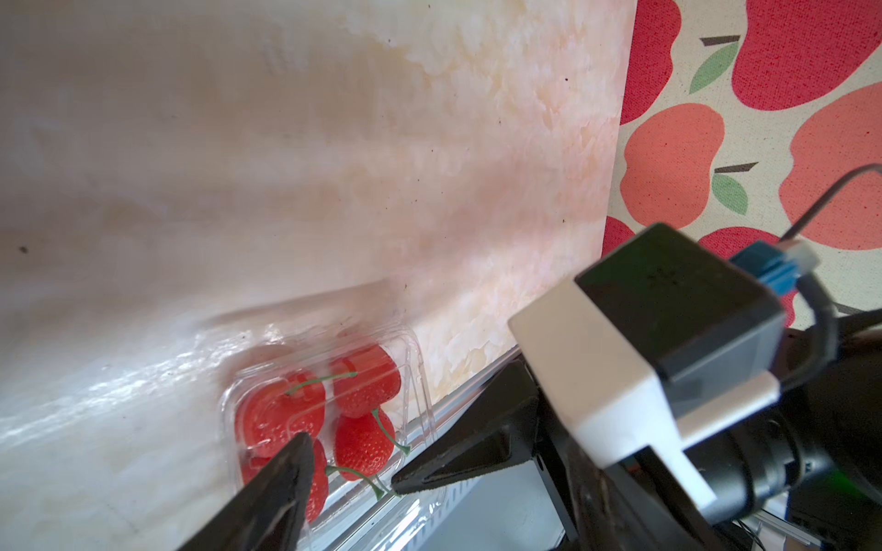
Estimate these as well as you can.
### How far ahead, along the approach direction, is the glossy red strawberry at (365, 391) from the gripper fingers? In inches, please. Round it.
2 inches

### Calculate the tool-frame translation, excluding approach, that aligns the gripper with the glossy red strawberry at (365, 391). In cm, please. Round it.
Left by 4 centimetres, down by 4 centimetres

